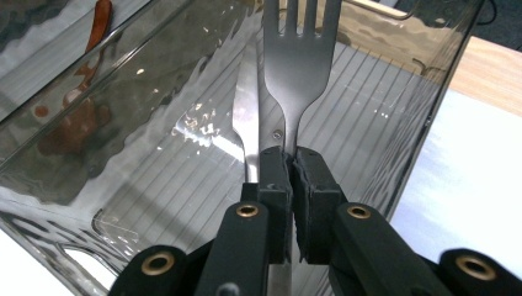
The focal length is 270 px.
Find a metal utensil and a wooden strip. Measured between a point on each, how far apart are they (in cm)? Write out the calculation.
Metal utensil: pixel (245, 111), depth: about 21.2 cm
Wooden strip: pixel (486, 79), depth: about 23.9 cm
Offset across the image: about 21.8 cm
Depth offset = 23.9 - 21.2 = 2.7 cm
Distance = sqrt(offset across the image^2 + depth offset^2) = sqrt(21.8^2 + 2.7^2) = 22.0 cm
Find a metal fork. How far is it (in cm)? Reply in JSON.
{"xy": [298, 52], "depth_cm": 9.6}
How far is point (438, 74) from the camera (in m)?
0.15
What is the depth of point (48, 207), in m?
0.15
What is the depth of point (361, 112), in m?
0.21
